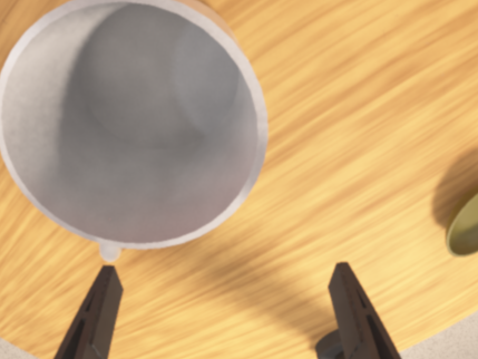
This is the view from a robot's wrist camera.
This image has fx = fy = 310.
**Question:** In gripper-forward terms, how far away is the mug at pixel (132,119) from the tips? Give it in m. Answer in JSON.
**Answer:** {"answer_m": 0.085}

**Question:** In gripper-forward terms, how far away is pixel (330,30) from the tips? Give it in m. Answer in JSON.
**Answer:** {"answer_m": 0.091}

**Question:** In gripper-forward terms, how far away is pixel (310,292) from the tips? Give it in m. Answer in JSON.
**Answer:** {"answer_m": 0.091}

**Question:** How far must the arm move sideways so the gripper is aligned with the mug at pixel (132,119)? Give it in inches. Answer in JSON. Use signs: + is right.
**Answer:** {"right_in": -2.0}

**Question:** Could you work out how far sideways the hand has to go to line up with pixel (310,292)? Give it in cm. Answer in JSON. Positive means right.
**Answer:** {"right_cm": 7.9}

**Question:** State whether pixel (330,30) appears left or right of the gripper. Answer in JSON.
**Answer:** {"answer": "right"}

